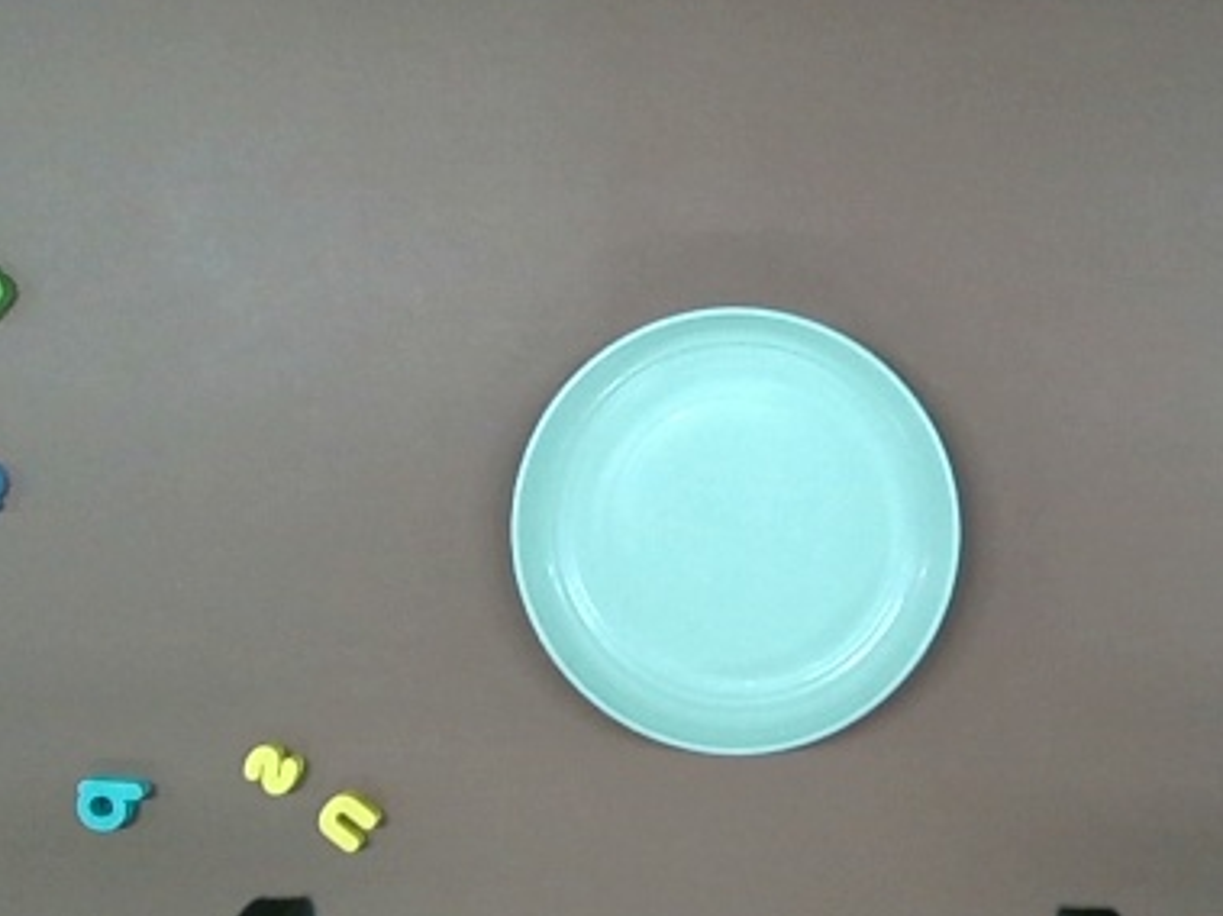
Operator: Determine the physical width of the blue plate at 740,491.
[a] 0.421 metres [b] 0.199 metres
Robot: b
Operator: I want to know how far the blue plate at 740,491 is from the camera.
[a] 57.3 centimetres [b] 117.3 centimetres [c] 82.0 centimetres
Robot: a
